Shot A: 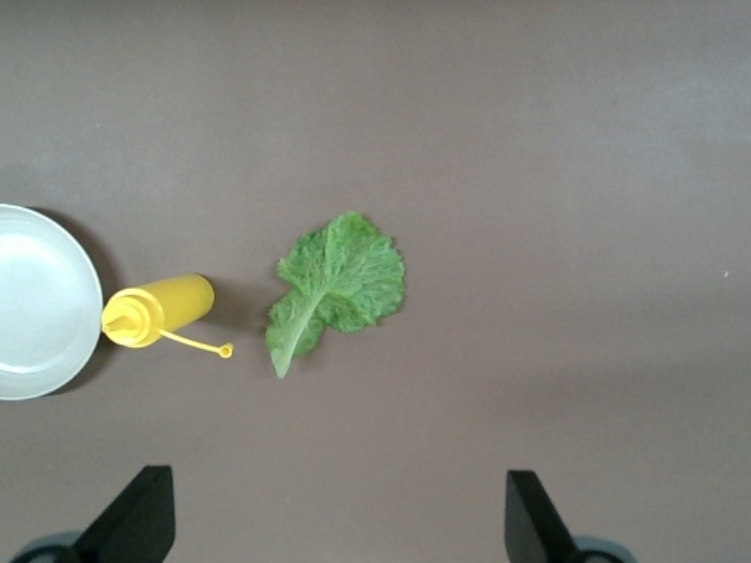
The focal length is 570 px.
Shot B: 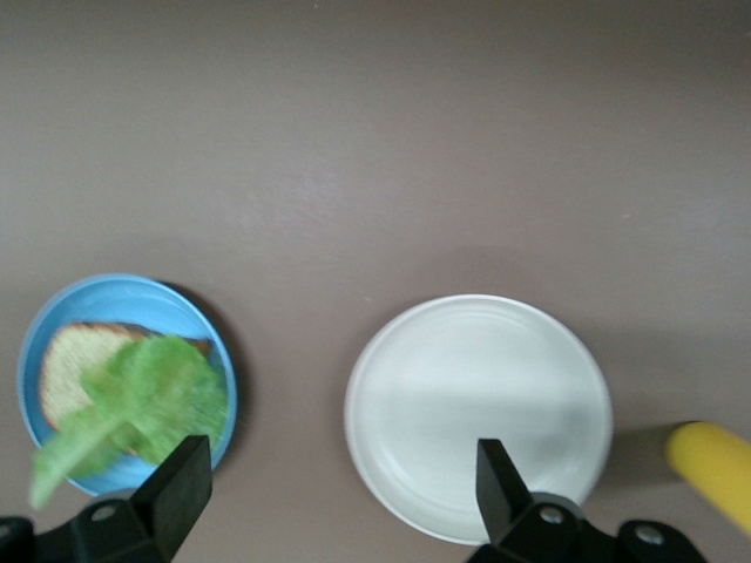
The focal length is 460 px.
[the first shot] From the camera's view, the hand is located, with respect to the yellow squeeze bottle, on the right.
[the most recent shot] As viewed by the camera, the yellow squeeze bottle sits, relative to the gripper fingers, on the right.
